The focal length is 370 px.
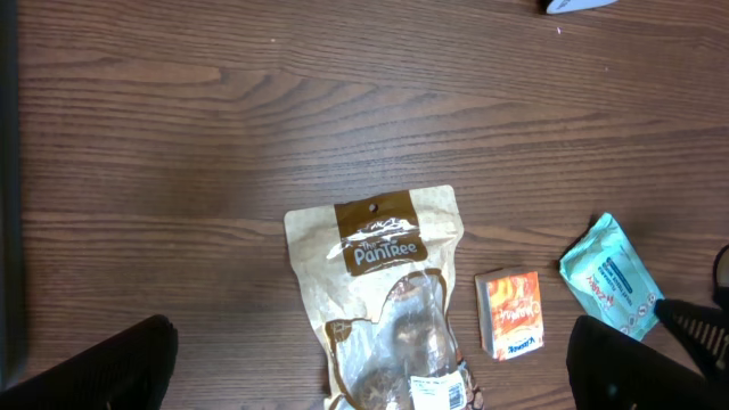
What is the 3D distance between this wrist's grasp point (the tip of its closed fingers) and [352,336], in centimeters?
23.8

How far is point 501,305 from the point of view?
1.087 feet

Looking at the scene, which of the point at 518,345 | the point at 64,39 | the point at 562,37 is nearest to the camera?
the point at 64,39

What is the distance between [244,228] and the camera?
309mm

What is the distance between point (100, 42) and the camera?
282 mm

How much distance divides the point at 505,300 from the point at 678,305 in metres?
0.135

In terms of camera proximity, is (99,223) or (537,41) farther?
(537,41)

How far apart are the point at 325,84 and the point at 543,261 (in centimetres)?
26.9

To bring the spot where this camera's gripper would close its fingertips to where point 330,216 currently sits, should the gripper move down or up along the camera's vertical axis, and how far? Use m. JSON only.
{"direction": "up", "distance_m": 0.024}

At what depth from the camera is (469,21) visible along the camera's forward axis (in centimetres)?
34.0

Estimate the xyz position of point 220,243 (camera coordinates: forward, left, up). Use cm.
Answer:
(30.6, 12.0, -3.1)

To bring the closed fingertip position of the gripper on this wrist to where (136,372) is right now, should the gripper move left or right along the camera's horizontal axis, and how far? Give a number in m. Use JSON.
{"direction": "left", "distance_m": 0.048}

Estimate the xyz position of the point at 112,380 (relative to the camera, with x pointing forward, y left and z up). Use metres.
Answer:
(0.071, 0.049, -0.034)

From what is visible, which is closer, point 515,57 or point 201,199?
point 201,199

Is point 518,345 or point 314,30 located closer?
point 314,30

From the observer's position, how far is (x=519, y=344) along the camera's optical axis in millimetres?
337

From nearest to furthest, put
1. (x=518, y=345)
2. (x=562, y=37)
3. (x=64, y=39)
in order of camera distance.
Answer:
(x=64, y=39) < (x=518, y=345) < (x=562, y=37)

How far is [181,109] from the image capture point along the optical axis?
29.5 cm

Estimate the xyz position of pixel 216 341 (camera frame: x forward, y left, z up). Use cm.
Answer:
(30.9, 12.5, -11.4)

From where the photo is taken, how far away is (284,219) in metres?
0.314

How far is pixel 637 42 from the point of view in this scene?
1.232ft

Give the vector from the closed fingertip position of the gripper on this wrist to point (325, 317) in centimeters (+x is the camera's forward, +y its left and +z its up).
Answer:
(22.0, 3.3, -6.1)

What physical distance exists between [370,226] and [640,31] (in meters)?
0.346

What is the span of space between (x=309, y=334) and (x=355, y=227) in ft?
0.341

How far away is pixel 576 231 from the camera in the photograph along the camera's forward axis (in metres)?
0.372

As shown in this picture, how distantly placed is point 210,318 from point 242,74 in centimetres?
20.4

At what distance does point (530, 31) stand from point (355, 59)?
174 mm
